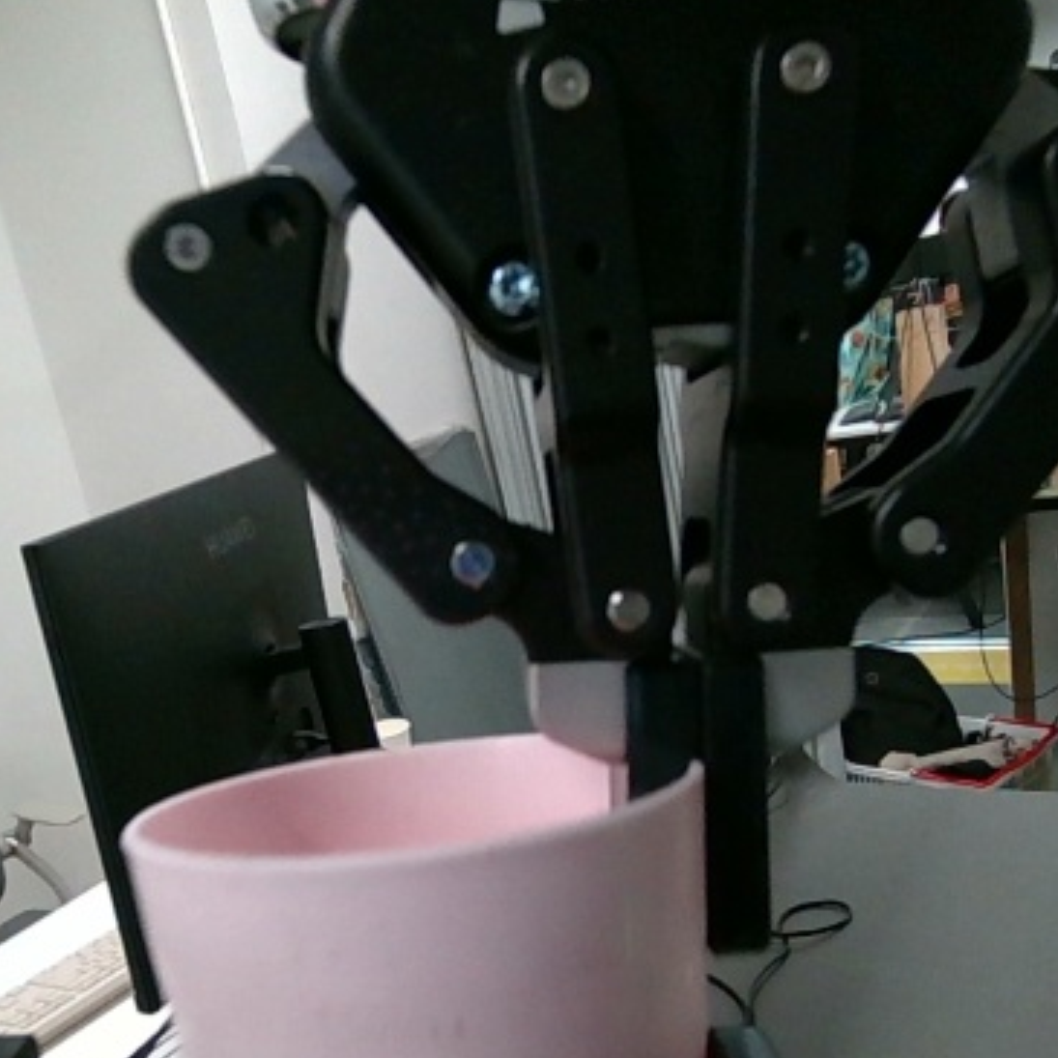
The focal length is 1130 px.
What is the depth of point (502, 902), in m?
0.113
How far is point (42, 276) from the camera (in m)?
2.447
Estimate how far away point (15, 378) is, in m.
2.482
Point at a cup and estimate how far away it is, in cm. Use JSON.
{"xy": [427, 955], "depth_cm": 11.3}
